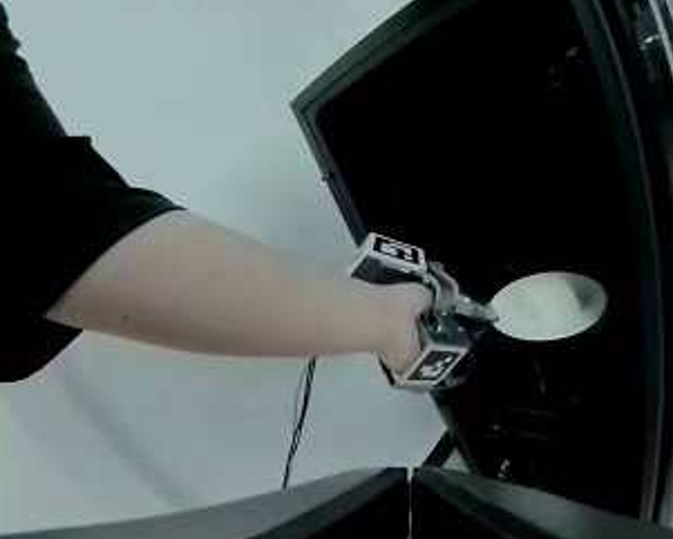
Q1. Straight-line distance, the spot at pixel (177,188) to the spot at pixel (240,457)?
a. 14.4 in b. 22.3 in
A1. b. 22.3 in

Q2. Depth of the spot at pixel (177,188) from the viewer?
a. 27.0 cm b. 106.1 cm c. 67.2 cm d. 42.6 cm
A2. c. 67.2 cm

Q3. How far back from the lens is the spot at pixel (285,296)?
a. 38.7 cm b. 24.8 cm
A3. b. 24.8 cm

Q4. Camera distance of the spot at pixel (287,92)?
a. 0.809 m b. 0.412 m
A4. a. 0.809 m

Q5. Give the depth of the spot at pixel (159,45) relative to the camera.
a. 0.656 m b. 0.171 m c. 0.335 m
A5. a. 0.656 m

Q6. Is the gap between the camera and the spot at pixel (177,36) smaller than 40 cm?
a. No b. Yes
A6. a. No

